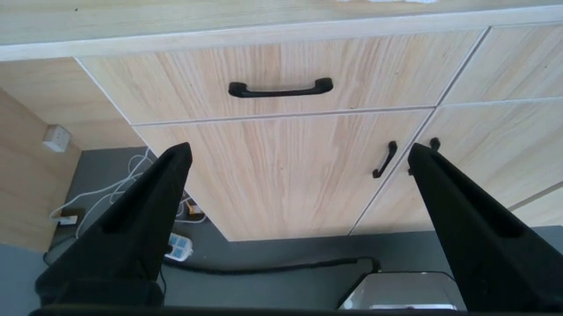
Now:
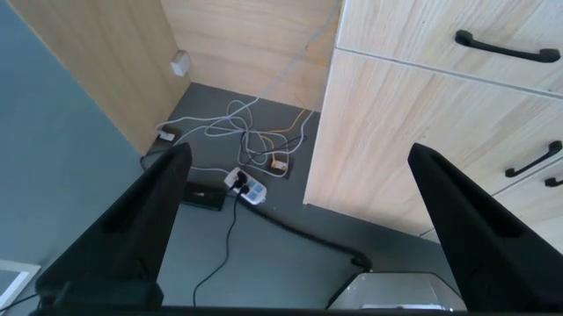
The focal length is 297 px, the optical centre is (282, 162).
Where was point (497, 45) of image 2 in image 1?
[275, 86]
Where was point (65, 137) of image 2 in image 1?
out of view
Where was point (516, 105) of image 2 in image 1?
[336, 125]
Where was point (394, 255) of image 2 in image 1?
[332, 261]
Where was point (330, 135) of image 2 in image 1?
[199, 190]
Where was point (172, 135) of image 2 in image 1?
[75, 217]
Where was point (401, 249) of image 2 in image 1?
[337, 252]
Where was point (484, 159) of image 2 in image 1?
[347, 169]
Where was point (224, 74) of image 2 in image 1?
[110, 134]
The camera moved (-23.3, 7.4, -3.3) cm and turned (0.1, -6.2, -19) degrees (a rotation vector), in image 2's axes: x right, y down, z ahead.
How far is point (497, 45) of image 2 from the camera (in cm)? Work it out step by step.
In image 1: (275, 86)
Lens distortion: small
Without the rotation = (275, 86) rotated by (-0.1, 6.2, 19) degrees = (332, 93)
Disparity in x = 332 - 497 = -165 px
Pixels from centre = 332 - 282 = 50 px
Depth = (focal length * move right - pixels from centre * move ahead) / disparity = (297 * (-23.3) - 50 * (-3.3)) / (-165) = (-6920.1 - (-165)) / (-165) = -6755.1 / (-165) = 40.9 cm
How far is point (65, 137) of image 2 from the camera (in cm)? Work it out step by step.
In image 1: out of view, so can't triangulate
Depth ≈ 121.2 cm
